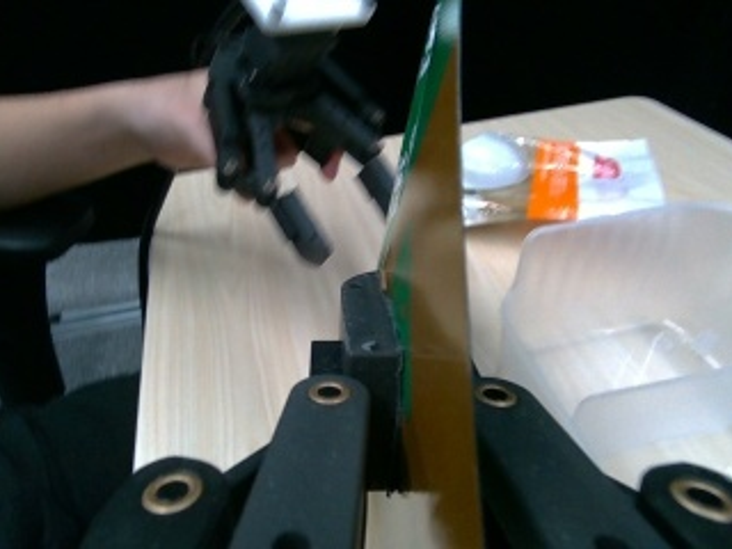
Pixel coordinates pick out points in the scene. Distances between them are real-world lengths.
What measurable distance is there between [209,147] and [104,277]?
4.167ft

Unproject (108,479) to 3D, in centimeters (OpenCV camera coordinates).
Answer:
(-18.4, 14.6, 34.0)

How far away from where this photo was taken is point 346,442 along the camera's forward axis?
6.1 cm

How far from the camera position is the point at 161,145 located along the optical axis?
344mm

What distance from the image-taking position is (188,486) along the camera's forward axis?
2.22 inches

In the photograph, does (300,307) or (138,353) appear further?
(138,353)

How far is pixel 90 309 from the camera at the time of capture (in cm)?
130.5

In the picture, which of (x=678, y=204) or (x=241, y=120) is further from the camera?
(x=678, y=204)

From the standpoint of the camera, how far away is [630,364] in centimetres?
32.5

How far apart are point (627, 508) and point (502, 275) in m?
0.352

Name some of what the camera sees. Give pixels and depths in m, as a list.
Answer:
- packet (433, 284): 0.071 m

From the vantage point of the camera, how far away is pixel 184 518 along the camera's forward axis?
51mm

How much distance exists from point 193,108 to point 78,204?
0.184 meters

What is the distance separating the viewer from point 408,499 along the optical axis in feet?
0.248

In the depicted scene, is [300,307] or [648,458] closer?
[648,458]

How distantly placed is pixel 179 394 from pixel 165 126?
0.182 metres

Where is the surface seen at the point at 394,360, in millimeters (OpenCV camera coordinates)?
(4, 14, 80)

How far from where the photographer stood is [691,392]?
25.0cm
